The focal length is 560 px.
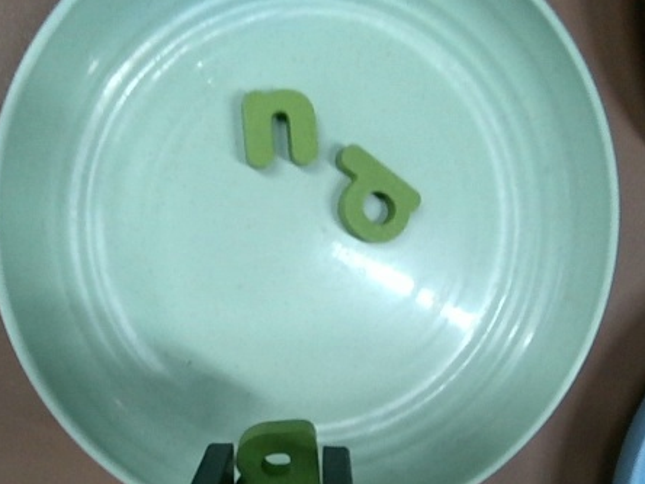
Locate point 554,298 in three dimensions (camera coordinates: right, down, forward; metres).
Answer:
(0.083, 0.021, 0.203)

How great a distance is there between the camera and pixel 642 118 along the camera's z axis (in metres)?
0.227

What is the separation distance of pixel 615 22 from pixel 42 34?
20.1 cm

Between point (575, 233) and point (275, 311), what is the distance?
4.32 inches

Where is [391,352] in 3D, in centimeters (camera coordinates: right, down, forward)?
(2.5, 4.0, 20.1)

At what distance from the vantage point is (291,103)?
184mm

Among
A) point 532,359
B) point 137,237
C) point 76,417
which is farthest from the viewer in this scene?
point 532,359

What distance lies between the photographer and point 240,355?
0.618 feet

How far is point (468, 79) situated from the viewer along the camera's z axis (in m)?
0.201

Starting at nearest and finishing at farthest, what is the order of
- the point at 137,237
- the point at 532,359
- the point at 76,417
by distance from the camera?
the point at 76,417 → the point at 137,237 → the point at 532,359

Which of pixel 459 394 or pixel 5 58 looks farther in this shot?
pixel 459 394

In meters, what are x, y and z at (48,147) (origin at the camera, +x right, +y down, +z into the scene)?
(-0.078, -0.027, 0.161)

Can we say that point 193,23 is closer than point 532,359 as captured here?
Yes

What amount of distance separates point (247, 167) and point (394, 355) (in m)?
0.083

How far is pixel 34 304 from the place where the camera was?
0.520ft

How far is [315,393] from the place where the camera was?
0.195 metres

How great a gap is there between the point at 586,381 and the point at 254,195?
0.153 m

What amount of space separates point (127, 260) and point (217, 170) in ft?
0.134

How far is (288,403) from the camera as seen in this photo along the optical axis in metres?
0.192

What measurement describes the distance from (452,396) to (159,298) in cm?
11.0

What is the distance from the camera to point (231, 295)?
0.187m

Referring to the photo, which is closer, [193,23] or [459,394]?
[193,23]

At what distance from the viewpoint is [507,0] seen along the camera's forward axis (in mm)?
186
